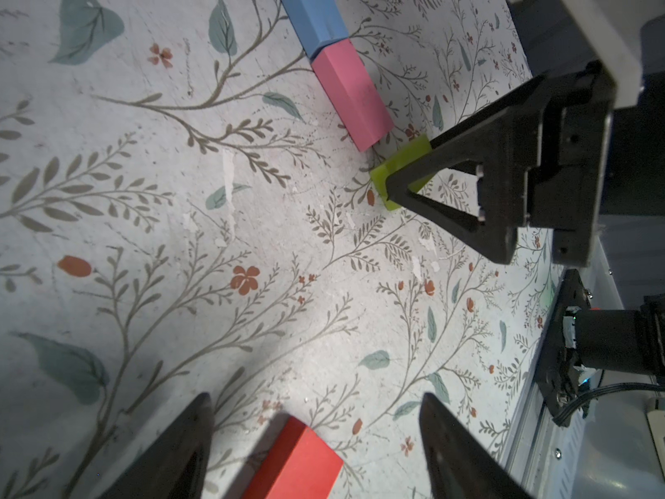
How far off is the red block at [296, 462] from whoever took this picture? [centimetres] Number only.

11.8

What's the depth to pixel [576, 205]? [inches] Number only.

4.7

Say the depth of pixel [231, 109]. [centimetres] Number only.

13.9

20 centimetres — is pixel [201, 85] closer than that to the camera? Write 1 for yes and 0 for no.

1

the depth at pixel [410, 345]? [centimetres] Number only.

19.5

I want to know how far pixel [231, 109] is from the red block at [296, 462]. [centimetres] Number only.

15.7

